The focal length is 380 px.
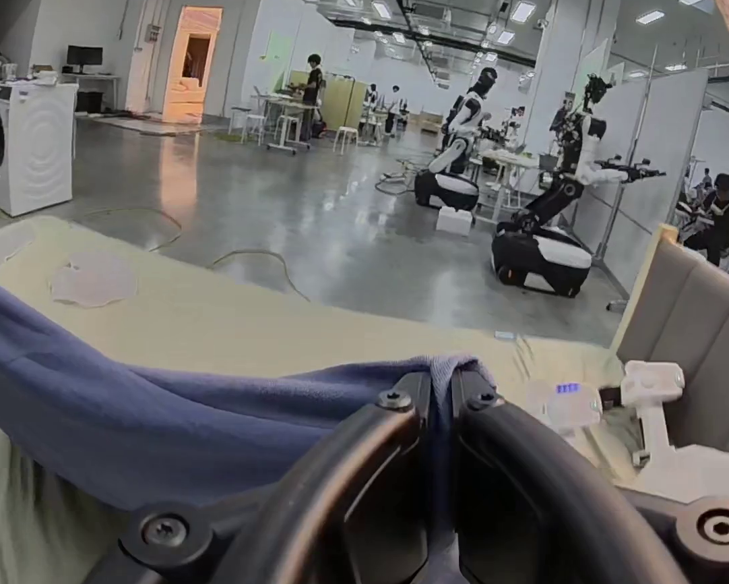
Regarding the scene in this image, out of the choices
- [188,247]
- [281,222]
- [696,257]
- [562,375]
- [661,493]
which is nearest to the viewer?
[661,493]

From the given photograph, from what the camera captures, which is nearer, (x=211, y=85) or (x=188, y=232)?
(x=188, y=232)

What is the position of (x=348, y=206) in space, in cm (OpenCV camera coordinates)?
(-16.2, -80.8, 360.5)

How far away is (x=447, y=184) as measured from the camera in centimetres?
376.4

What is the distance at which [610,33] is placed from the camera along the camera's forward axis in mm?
3898

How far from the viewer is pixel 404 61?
6.12 metres

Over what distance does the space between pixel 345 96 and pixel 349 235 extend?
4.40 meters

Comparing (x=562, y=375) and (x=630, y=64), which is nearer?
(x=562, y=375)

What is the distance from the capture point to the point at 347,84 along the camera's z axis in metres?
6.09

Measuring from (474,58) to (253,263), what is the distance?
233.59 inches

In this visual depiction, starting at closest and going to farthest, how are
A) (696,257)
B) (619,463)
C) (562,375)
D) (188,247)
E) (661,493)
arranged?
(661,493)
(619,463)
(696,257)
(562,375)
(188,247)

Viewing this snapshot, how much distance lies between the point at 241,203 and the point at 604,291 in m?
3.04

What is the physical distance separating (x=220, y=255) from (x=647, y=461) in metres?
2.23

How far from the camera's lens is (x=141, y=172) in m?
3.39

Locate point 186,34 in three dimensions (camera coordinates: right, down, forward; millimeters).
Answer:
(-3817, -4691, 5958)

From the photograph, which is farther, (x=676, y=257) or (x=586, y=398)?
(x=676, y=257)

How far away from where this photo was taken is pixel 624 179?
1.94m

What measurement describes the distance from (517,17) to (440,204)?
445.3 centimetres

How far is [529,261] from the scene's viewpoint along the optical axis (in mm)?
2326

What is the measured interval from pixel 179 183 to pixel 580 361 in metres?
3.56

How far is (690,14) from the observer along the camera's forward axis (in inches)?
149.15

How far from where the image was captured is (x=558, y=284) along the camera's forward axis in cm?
236.0

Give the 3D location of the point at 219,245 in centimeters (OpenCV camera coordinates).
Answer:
(-92.9, -25.5, 235.3)
